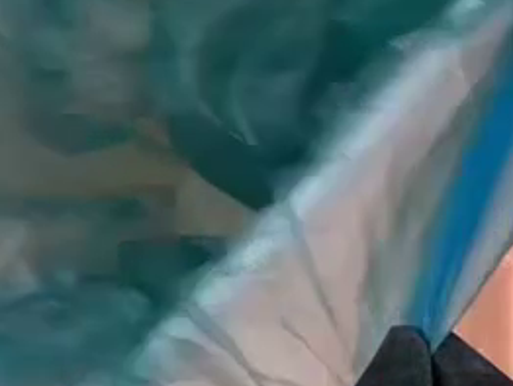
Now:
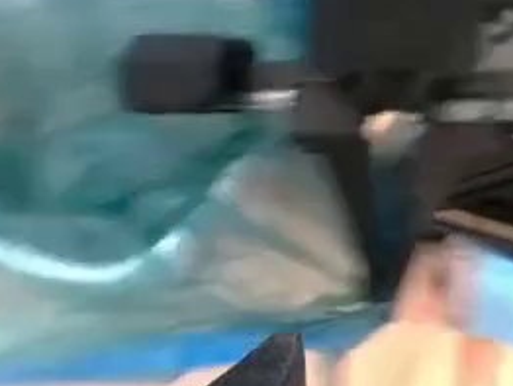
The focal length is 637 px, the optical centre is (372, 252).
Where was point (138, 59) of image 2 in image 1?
moved
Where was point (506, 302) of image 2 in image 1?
out of view
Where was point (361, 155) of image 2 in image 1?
out of view
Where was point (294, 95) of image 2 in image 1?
out of view
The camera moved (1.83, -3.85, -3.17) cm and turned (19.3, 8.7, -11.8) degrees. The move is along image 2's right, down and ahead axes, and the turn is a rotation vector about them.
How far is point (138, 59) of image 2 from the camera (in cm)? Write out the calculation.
Match in image 1: it moved, so can't triangulate
Estimated depth ≈ 20.9 cm
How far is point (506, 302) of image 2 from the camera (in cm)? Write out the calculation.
Match in image 1: out of view, so can't triangulate
Estimated depth ≈ 57.8 cm
